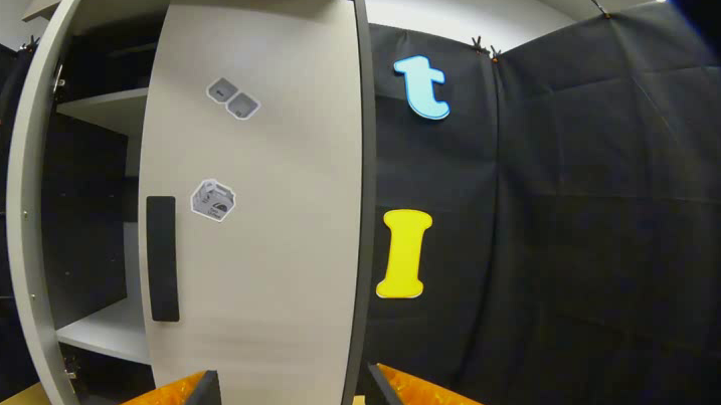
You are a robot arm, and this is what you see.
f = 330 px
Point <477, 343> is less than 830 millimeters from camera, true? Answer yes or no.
no
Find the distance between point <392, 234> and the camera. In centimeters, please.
106.7 centimeters
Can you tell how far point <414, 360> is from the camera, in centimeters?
108.9 centimeters
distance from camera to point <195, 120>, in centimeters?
33.4 centimeters
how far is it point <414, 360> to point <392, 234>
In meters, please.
0.563 meters
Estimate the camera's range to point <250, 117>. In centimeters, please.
35.3 centimeters
